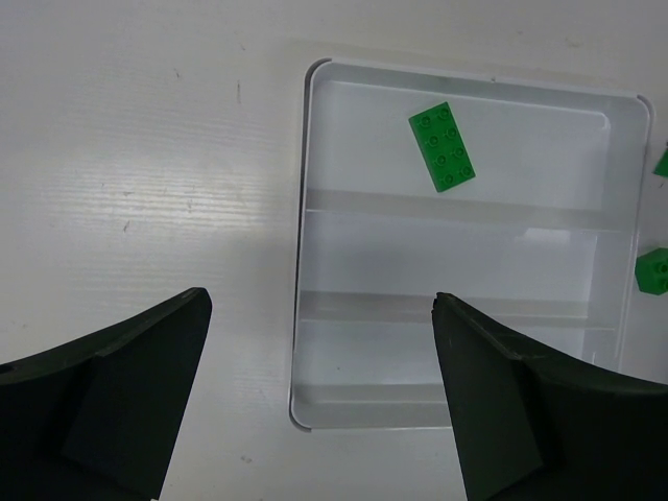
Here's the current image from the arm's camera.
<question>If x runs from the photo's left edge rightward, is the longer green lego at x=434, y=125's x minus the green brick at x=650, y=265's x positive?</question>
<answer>No.</answer>
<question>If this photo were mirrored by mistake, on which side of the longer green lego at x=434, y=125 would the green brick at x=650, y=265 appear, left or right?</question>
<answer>Left.</answer>
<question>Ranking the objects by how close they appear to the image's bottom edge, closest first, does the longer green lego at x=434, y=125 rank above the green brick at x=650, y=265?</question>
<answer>No.</answer>
